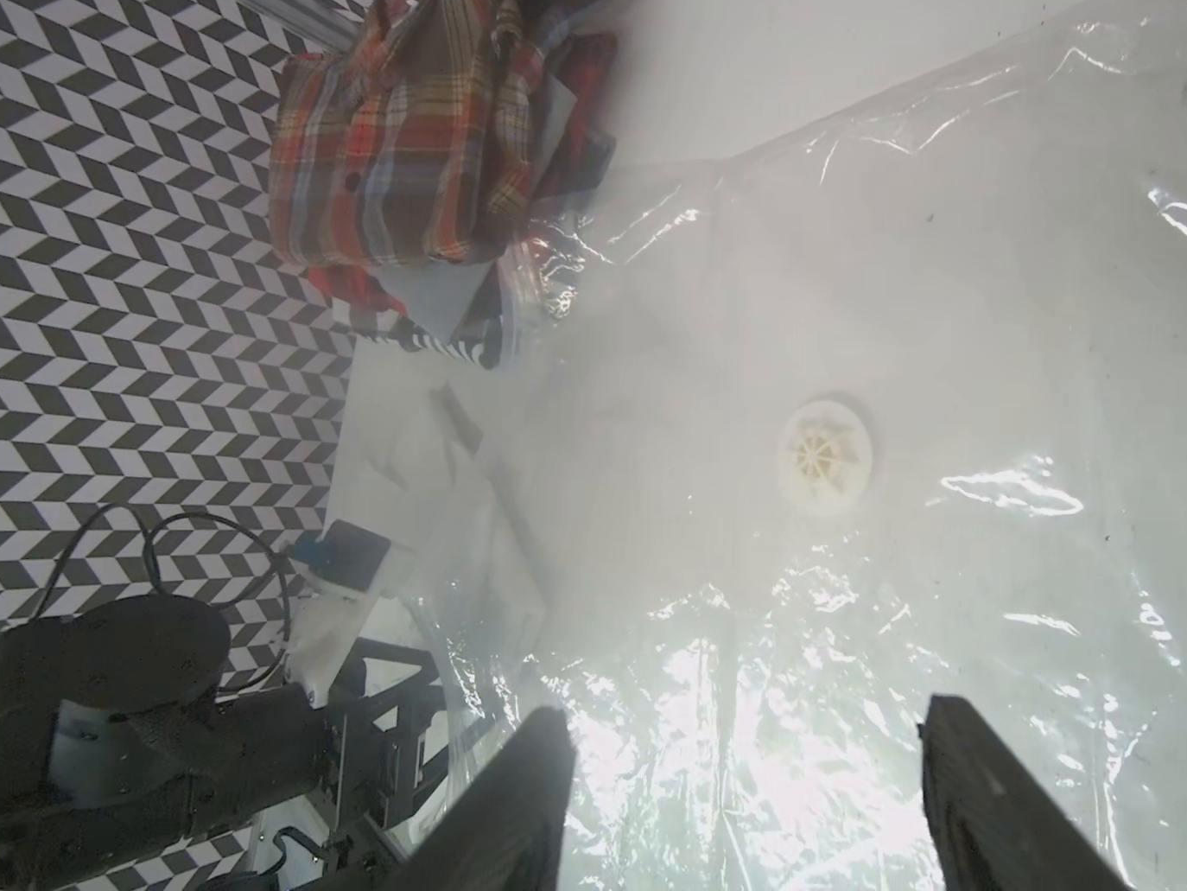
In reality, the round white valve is 4.7 cm wide.
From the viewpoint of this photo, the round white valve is 29.1 cm away.
